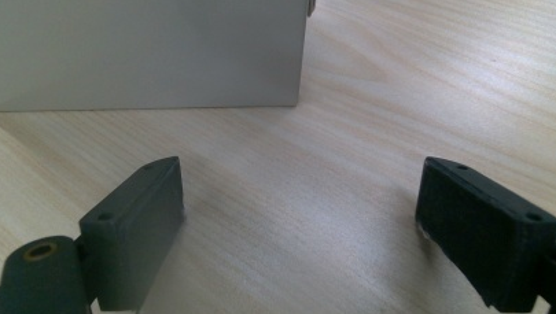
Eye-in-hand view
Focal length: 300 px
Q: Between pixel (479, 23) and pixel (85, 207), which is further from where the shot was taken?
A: Pixel (479, 23) sits farther back.
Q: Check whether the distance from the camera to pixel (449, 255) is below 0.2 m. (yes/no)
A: Yes
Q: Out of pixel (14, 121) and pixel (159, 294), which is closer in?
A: The closer one is pixel (159, 294).
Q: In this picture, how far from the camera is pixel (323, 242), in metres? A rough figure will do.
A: I'd say 0.10 m.
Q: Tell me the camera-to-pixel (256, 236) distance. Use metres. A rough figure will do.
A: Somewhere near 0.10 m.
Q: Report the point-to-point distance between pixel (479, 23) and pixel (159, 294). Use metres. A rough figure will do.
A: approx 0.19 m
